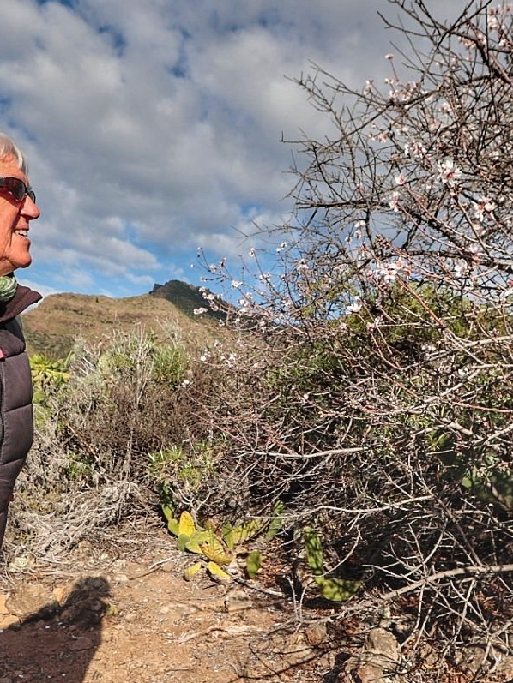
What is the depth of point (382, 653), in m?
2.941
